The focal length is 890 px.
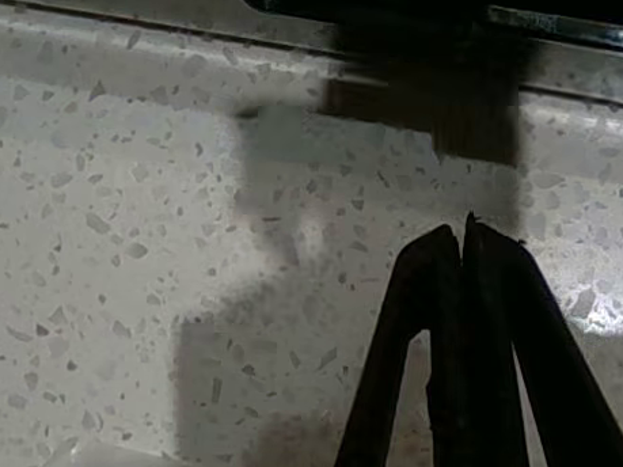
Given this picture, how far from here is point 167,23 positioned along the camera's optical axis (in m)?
0.210

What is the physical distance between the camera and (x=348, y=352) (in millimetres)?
207

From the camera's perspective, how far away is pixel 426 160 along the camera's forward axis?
0.678 feet

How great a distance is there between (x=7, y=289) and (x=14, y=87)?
0.163 ft

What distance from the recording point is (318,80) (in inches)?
8.40

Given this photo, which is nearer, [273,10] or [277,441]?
[273,10]

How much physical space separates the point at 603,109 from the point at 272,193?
7.9cm

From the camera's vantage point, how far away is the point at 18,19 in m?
0.229

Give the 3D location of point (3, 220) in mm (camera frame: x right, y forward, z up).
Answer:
(-75, 226, 3)

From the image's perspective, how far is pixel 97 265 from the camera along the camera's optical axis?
8.68 inches

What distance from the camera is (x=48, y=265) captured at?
0.223 m

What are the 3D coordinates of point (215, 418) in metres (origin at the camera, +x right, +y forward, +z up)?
(-0.023, 0.212, -0.044)

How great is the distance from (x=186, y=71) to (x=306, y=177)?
3.9cm

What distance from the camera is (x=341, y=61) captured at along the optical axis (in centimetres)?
21.2

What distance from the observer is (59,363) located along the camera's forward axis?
22.1 centimetres

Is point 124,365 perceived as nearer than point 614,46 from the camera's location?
No

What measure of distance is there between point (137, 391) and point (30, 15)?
0.096 metres

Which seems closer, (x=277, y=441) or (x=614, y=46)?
(x=614, y=46)

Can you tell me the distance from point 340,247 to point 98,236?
0.059m

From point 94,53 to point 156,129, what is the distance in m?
0.025

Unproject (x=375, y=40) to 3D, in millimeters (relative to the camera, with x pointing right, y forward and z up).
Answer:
(13, 181, 39)
